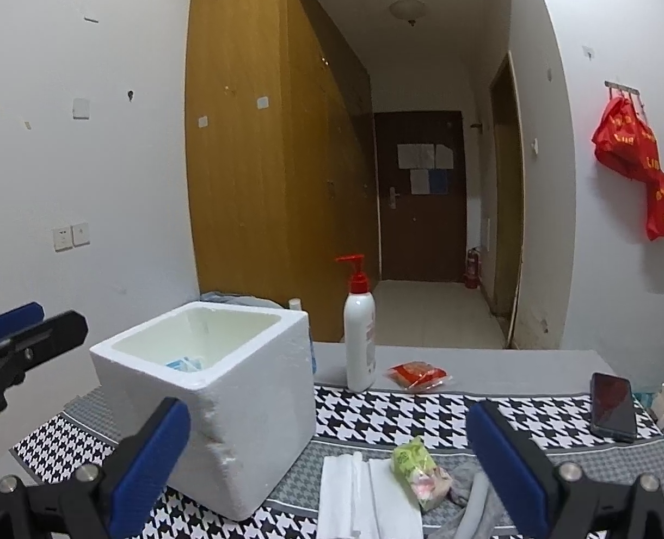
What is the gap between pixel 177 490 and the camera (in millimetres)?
273

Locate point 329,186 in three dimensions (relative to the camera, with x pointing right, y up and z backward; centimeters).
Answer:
(-1.5, 54.6, -214.3)

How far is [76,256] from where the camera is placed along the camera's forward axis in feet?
3.34

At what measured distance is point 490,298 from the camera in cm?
289.3

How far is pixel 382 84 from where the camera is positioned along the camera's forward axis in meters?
3.59

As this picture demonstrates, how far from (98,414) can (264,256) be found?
4.120 ft

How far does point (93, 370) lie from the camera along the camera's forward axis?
106.6 centimetres

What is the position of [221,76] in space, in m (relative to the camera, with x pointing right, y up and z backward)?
(-0.565, 1.032, -1.477)

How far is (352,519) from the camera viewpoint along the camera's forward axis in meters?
0.24

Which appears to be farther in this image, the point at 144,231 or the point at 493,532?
the point at 144,231

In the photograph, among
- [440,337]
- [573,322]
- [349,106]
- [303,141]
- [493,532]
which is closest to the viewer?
[493,532]

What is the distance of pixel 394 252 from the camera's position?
3994 millimetres

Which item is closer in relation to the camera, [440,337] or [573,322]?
[573,322]

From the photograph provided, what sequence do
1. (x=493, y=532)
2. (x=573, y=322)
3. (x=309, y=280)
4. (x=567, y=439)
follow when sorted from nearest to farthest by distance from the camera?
(x=493, y=532) < (x=567, y=439) < (x=573, y=322) < (x=309, y=280)

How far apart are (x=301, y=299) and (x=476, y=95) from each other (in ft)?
10.13

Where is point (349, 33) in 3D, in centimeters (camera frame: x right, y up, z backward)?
(16.2, 215.9, -248.2)

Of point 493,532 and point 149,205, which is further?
point 149,205

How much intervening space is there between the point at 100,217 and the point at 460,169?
3.56 meters

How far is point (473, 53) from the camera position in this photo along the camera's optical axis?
272.0cm

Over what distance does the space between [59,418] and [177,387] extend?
1.336 ft

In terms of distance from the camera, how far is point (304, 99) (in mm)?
1689

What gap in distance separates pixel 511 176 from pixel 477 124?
1.15 metres

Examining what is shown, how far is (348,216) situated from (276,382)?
2405 mm
